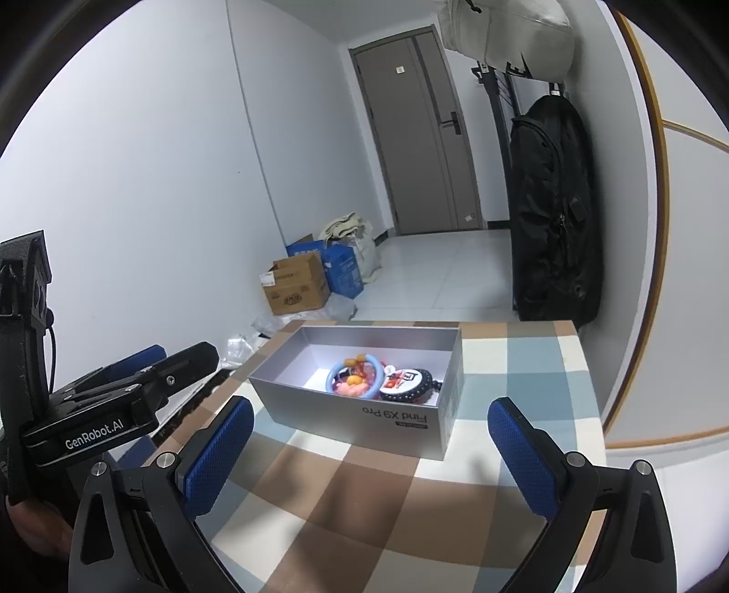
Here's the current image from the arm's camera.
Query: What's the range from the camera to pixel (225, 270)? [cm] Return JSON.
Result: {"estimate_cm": 108.9}
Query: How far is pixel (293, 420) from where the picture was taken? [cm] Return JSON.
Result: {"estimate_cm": 24.6}
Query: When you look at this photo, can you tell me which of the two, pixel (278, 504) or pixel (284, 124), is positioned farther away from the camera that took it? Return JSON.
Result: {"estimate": "pixel (284, 124)"}
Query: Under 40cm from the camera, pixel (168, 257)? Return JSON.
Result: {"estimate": false}
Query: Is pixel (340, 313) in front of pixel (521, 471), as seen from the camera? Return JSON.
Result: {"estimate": false}
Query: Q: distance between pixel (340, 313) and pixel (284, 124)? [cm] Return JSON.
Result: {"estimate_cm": 117.9}
